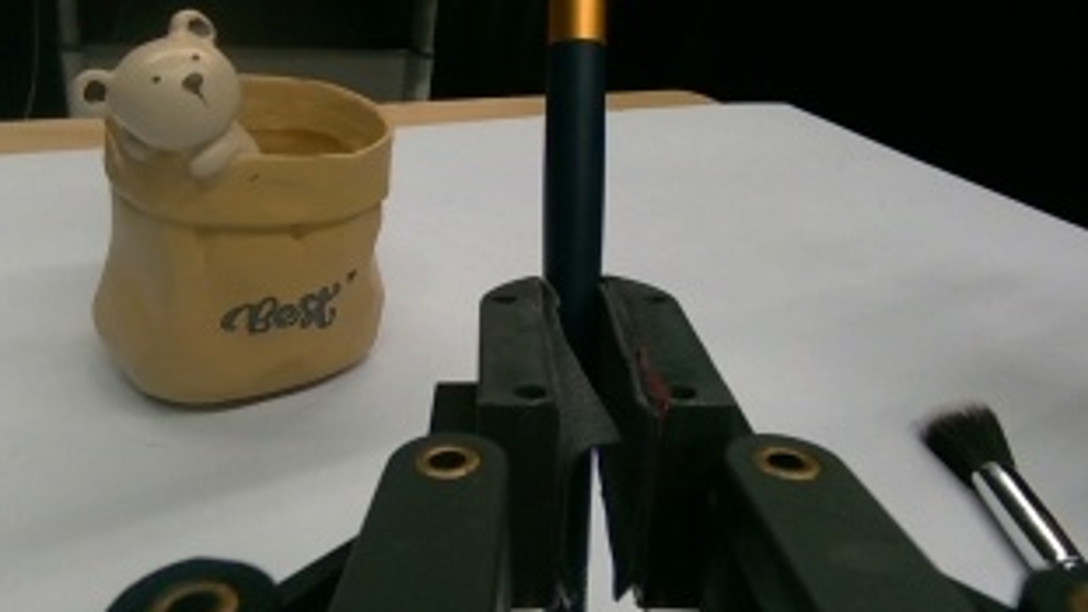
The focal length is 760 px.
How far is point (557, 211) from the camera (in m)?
0.09
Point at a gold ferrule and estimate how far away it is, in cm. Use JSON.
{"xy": [585, 5], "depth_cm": 8.6}
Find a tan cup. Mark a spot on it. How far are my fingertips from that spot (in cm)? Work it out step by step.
Where the fingertips would meet: at (562, 359), depth ≈ 11.4 cm
Tan cup: at (243, 281), depth ≈ 19.7 cm
Forward = object depth - fingertip depth = 19.7 - 11.4 = 8.3 cm
Right of the fingertips ≈ -7.6 cm
Down from the fingertips ≈ -1.5 cm
Straight-line distance = √(forward² + right² + down²) = √(8.3² + (-7.6)² + (-1.5)²) = 11.4 cm
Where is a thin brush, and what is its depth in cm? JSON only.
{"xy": [963, 438], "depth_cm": 24.7}
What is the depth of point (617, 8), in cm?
148.0
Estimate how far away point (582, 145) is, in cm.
8.7
